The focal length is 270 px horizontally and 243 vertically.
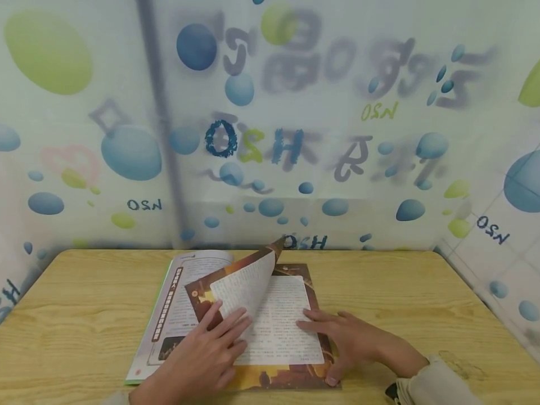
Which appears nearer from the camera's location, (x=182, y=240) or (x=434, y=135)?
(x=434, y=135)

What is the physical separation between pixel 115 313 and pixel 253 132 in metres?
0.487

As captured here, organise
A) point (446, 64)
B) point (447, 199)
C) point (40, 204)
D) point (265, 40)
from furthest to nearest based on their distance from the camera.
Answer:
point (447, 199)
point (40, 204)
point (446, 64)
point (265, 40)

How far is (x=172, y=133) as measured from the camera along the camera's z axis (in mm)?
496

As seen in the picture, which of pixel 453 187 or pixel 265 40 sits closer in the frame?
pixel 265 40

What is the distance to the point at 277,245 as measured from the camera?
601mm

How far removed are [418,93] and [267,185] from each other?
336mm

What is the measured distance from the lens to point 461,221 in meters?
0.683

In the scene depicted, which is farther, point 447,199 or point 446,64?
point 447,199

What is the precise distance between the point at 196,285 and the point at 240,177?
26.6cm

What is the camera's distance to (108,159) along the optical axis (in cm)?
51.5

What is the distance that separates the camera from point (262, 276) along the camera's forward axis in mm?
543

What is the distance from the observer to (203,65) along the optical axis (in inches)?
17.38

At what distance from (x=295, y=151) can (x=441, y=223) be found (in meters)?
0.431

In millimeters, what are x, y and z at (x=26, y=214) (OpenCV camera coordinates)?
(-536, 31, 544)

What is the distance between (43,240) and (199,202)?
378 millimetres

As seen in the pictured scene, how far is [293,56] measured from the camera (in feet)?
1.460

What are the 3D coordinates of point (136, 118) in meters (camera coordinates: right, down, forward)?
(-0.244, -0.171, 0.469)

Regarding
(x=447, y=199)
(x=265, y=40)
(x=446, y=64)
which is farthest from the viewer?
(x=447, y=199)

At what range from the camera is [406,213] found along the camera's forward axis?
0.662m

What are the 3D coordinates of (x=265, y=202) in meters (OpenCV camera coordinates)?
(-0.011, 0.001, 0.615)

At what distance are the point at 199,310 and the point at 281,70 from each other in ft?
1.517

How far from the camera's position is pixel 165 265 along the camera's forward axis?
0.615 metres
